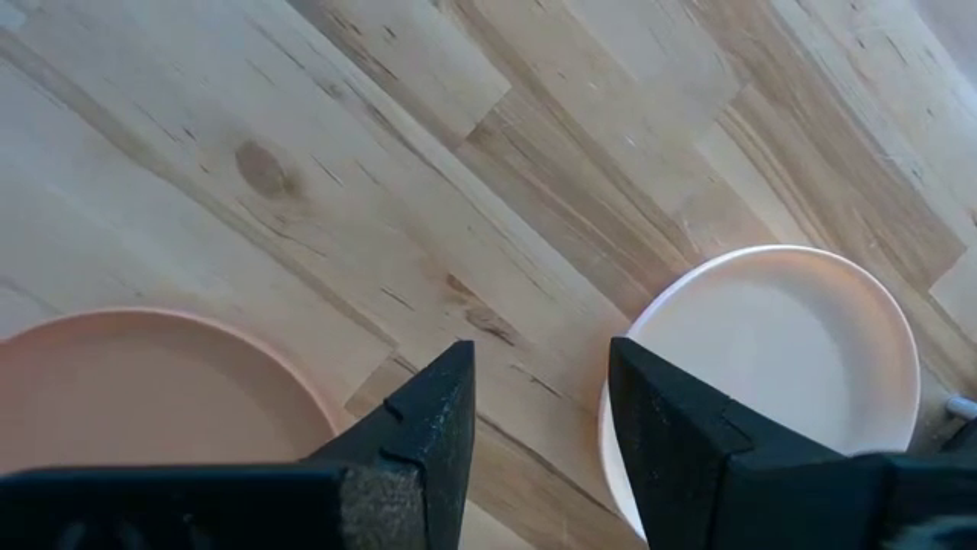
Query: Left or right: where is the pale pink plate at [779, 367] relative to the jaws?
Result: Right.
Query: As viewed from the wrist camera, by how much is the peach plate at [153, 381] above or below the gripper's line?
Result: Down by 7.5 centimeters.
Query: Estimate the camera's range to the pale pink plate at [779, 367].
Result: 28.4 centimeters.
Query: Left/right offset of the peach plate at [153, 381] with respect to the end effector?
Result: Left by 17.7 centimeters.
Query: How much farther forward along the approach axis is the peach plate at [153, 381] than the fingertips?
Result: 10.8 centimeters.
